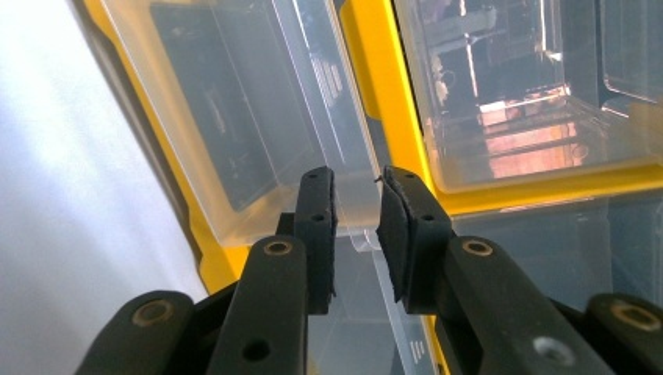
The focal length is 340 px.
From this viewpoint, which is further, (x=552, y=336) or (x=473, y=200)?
(x=473, y=200)

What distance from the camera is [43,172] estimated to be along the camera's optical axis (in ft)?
0.38

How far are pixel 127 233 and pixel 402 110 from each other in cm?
12.2

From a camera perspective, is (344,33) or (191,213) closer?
(344,33)

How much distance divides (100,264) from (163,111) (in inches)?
2.53

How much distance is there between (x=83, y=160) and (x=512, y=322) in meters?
0.15

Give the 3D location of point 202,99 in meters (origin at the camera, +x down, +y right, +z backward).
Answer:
(-0.037, -0.054, -0.142)

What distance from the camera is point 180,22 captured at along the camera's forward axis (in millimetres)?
138

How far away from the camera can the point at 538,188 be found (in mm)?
101

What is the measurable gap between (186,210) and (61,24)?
9.1 cm

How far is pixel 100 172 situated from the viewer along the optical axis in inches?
5.33

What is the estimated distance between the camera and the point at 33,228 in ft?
0.37

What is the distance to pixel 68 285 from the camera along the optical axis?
0.391 ft

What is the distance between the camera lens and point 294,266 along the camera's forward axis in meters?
0.06

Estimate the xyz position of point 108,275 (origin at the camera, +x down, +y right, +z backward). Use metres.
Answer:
(0.035, -0.087, -0.132)

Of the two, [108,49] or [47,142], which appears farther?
[108,49]

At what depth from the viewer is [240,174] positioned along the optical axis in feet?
0.53
